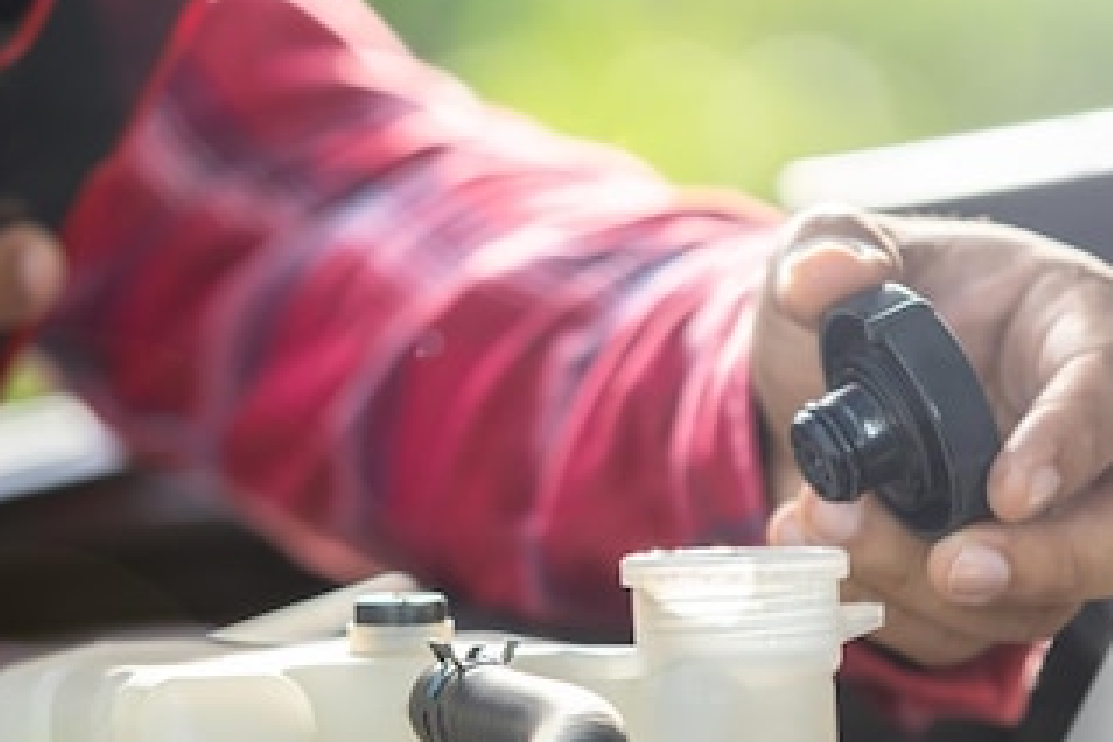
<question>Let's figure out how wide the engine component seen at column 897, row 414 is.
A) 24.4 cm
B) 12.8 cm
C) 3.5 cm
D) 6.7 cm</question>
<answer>D) 6.7 cm</answer>
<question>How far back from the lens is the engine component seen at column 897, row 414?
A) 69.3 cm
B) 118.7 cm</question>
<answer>B) 118.7 cm</answer>
